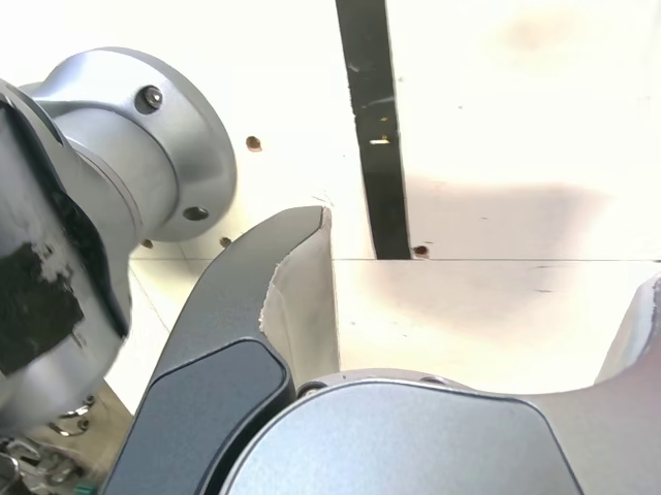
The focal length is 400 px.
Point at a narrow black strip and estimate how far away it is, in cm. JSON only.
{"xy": [372, 124], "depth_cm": 18.2}
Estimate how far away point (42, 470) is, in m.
2.592
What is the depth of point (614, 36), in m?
0.144
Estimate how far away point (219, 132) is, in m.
0.195
